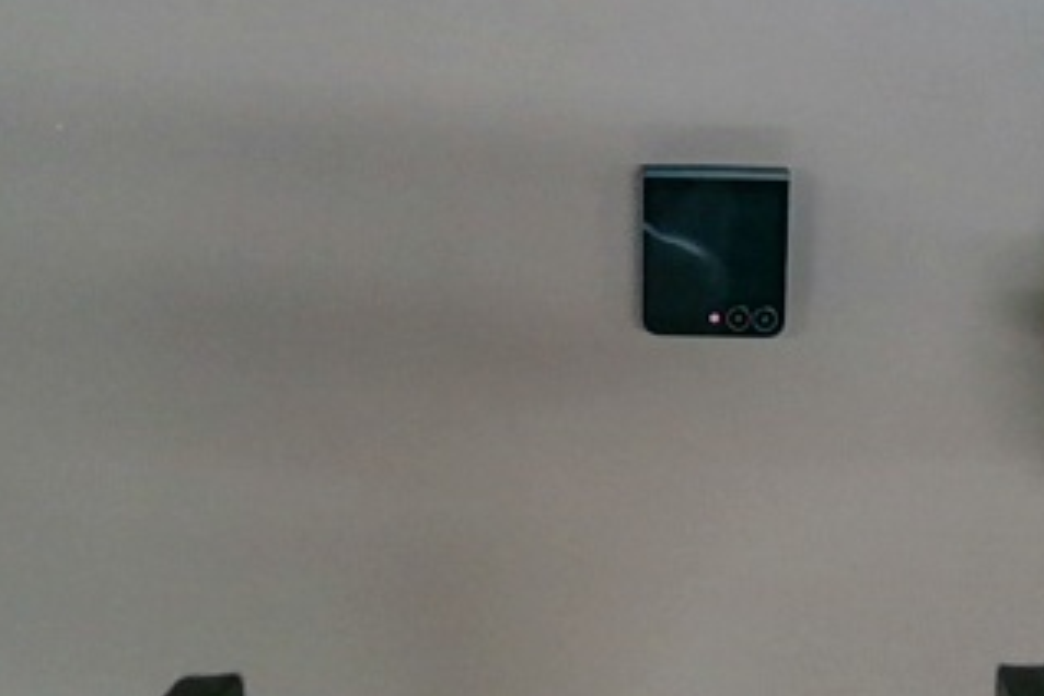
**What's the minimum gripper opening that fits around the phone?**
7.0 centimeters

